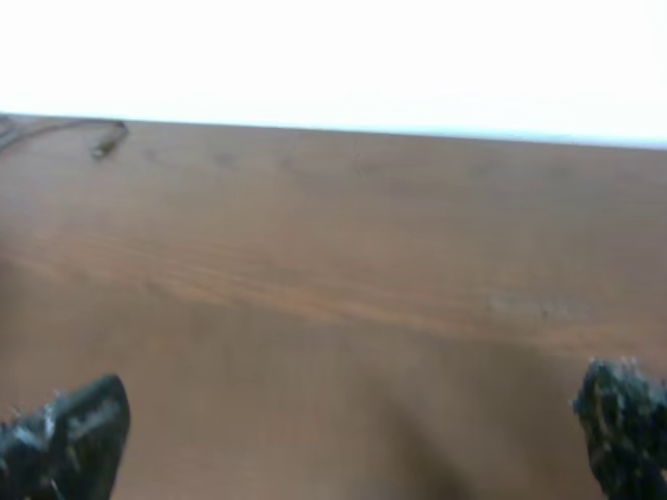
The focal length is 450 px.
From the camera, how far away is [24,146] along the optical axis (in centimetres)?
67.7

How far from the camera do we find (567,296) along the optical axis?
0.38 m

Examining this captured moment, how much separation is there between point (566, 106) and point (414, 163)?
0.645 ft

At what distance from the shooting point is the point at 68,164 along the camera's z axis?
0.62 m

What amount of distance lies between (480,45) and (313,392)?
443 mm

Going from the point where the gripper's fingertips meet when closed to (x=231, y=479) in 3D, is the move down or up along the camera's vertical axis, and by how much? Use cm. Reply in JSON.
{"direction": "down", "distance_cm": 10.9}

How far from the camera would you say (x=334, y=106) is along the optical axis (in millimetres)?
626

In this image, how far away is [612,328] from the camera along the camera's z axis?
0.35m

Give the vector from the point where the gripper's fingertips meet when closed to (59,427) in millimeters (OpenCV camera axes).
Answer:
(-47, -5, -20)

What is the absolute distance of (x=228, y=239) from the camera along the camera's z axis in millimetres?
469

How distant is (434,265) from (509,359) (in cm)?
11.3

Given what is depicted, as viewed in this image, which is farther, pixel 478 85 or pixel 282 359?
pixel 478 85

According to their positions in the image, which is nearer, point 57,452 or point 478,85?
point 57,452

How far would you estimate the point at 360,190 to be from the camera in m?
0.52

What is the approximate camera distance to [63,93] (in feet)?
2.42

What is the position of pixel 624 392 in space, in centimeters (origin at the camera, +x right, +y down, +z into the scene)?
(5.0, 2.5, 7.6)

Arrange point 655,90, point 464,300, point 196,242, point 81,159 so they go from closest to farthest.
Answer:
1. point 464,300
2. point 196,242
3. point 655,90
4. point 81,159

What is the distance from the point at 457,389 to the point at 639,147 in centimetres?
43.9

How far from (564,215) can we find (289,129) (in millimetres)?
388

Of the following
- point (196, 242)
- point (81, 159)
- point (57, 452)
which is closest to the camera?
point (57, 452)

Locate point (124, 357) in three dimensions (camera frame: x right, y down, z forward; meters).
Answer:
(-0.166, 0.085, 0.360)

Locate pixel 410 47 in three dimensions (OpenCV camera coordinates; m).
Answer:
(0.095, -0.249, 0.551)

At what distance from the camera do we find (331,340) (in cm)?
35.9

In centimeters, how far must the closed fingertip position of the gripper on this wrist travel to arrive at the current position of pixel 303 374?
24.9

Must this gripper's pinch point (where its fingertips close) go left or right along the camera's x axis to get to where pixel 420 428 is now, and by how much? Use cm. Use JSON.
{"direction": "right", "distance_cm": 5.6}

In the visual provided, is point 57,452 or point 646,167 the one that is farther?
point 646,167

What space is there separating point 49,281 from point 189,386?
0.687 ft
